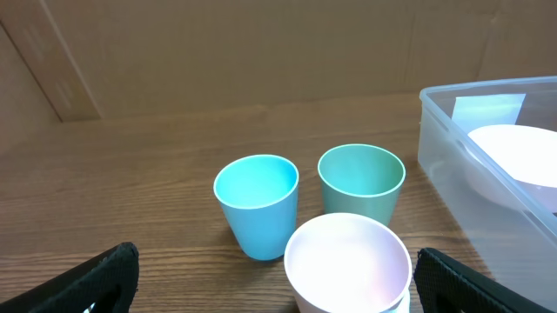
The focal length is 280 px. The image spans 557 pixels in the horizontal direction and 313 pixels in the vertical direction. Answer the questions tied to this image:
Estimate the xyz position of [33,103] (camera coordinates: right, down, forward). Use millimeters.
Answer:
(-522, -114, 593)

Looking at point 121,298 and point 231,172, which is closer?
point 121,298

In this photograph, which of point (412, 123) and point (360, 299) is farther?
point (412, 123)

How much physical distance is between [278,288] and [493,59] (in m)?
0.60

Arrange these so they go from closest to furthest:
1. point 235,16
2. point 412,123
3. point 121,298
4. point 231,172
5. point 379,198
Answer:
1. point 121,298
2. point 379,198
3. point 231,172
4. point 412,123
5. point 235,16

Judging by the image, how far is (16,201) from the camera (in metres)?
0.40

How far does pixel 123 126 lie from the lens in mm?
581

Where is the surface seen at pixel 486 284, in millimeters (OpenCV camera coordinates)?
(50, 31, 68)

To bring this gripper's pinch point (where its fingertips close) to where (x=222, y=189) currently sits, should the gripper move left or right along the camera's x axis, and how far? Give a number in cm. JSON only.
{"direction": "left", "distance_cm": 5.2}

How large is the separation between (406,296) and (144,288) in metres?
0.23

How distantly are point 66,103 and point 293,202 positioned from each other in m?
0.62

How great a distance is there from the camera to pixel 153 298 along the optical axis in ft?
0.84

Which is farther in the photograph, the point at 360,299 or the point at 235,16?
the point at 235,16

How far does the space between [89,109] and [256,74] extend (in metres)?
0.38

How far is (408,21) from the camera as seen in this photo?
51.2cm

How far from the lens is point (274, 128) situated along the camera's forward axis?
19.95 inches

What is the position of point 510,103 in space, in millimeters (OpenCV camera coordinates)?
(282, -67, 342)

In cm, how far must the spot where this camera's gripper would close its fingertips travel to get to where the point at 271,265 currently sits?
19.1

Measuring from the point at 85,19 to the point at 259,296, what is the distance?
1.875 feet

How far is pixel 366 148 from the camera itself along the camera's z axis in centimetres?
27.8

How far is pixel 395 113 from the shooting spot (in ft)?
1.67

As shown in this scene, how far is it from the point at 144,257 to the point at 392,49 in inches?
21.08

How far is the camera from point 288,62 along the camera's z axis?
0.55m

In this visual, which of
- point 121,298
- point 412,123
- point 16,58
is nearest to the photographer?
point 121,298

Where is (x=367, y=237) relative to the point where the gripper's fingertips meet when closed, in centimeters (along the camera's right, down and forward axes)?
(6.5, 2.5, 11.0)

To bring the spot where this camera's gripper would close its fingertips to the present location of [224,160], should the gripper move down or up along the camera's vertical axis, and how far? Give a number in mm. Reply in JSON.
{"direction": "up", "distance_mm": 29}

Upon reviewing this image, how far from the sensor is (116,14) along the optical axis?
1.663ft
